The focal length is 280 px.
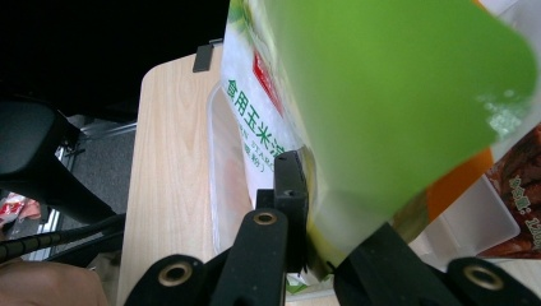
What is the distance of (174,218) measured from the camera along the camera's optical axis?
25.6 centimetres

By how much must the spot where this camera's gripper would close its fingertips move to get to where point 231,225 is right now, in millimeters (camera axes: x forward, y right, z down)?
(50, -31, 36)

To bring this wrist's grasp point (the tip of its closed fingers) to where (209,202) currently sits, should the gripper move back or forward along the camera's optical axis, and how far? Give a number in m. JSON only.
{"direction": "forward", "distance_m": 0.143}

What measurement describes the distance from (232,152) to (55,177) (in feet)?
0.967

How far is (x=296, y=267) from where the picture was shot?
0.266ft

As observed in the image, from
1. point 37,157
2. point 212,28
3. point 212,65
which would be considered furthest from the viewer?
point 212,28

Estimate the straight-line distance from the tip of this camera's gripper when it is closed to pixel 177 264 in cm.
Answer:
6.3

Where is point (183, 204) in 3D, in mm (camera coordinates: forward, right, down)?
(261, -82, 49)

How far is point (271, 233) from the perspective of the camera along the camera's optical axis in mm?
66

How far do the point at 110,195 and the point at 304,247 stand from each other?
1.199 meters

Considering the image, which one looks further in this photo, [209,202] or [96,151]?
[96,151]

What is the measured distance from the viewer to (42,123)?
284mm

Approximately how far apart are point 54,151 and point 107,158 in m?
1.009

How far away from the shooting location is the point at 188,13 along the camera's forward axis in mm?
748

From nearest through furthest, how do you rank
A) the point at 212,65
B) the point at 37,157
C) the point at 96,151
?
the point at 37,157 → the point at 212,65 → the point at 96,151

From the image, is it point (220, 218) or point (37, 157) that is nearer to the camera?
point (220, 218)

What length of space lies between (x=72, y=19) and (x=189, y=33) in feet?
1.013

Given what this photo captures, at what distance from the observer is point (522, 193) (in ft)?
0.507

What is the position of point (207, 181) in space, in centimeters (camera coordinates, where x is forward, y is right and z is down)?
(26.6, -6.0, 2.8)

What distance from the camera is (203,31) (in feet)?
2.620

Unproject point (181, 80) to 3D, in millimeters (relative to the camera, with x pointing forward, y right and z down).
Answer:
(342, -109, -89)

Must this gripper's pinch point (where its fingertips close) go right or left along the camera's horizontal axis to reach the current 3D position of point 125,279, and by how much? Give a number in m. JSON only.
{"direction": "left", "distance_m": 0.134}

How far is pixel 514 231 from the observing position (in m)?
0.143

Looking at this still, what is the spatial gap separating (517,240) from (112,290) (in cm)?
37.2

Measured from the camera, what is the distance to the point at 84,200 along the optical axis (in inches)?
16.87

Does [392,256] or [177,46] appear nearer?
[392,256]

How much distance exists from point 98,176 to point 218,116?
1175 mm
